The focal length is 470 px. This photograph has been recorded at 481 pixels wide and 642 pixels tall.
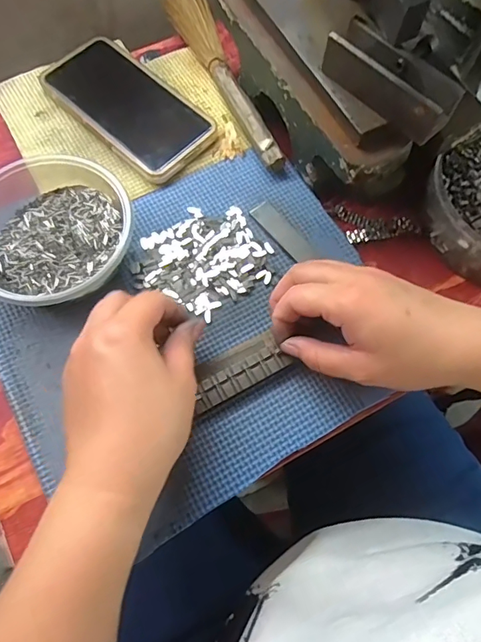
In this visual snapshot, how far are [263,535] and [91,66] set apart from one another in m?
0.49

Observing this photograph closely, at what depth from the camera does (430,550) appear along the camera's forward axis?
1.082 ft

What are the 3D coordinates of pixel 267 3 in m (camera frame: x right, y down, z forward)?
(0.020, -0.240, 0.353)

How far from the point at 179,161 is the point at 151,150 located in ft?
0.08

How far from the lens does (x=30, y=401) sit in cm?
31.9

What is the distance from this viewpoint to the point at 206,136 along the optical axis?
0.39 m

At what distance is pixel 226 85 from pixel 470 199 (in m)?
0.23

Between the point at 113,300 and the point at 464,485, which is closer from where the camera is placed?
the point at 113,300

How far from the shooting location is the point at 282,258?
0.36m

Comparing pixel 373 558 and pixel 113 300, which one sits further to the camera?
pixel 373 558

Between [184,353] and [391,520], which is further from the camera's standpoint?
[391,520]

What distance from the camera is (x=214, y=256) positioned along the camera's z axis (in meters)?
0.35

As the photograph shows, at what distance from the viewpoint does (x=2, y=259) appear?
33.1 cm

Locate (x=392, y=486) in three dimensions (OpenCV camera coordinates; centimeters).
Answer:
(14.9, 16.2, 45.5)

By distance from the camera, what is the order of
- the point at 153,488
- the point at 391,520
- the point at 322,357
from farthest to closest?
the point at 391,520
the point at 322,357
the point at 153,488

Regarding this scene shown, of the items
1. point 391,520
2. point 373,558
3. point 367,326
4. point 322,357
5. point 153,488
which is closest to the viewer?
point 153,488

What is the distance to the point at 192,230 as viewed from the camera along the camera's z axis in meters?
0.36

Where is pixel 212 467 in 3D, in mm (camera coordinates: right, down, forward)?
(-18, 95, 303)

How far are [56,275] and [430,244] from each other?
0.29 meters

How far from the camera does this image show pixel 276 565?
1.239 ft

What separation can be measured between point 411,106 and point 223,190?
15.5 cm

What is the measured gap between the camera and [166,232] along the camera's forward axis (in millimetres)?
362

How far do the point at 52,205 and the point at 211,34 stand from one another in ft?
0.76
